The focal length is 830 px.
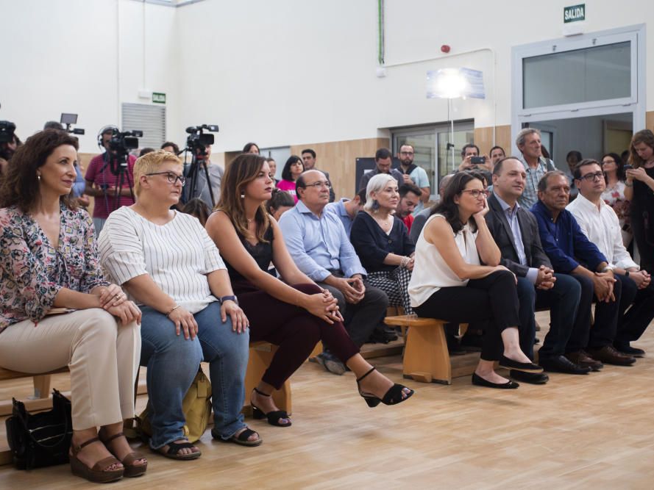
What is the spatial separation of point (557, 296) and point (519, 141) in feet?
4.83

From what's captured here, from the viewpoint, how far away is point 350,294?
410cm

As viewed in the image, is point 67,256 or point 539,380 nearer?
point 67,256

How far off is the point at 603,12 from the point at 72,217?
6.24 m

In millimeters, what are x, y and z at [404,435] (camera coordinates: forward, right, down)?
(3004, 280, 690)

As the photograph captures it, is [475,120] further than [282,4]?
No

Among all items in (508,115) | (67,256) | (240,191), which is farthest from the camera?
(508,115)

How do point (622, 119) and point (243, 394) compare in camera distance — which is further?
point (622, 119)

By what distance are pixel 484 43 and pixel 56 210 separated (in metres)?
6.56

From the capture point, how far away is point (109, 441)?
101 inches

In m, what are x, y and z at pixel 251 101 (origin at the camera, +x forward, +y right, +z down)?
(10.99, -0.99, -1.90)

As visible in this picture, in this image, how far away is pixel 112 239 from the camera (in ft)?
9.32

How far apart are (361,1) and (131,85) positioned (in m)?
3.58

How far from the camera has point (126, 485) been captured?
2434 millimetres

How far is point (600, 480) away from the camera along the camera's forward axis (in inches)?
95.6

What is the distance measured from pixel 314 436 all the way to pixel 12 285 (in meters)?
1.17

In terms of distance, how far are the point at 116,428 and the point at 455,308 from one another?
72.0 inches

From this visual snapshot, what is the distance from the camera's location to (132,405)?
2.61 m

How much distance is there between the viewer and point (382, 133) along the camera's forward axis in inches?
376

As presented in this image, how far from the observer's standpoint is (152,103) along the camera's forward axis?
37.9 ft

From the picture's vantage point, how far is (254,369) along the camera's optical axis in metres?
3.42

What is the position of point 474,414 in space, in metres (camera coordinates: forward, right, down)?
(3.33, 0.59, 0.68)

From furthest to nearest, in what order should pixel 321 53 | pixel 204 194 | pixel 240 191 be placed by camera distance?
pixel 321 53
pixel 204 194
pixel 240 191
